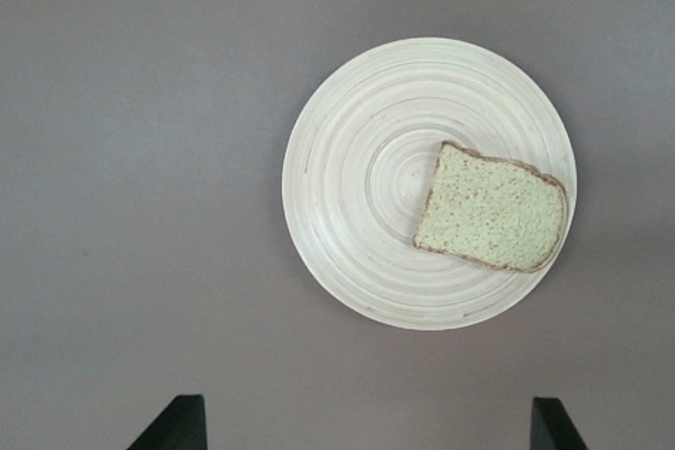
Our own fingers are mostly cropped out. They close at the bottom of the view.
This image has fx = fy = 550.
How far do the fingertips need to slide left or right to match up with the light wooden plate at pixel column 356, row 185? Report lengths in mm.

For the light wooden plate at pixel column 356, row 185: 41 mm to the left.

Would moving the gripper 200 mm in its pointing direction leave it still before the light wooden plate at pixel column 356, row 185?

yes

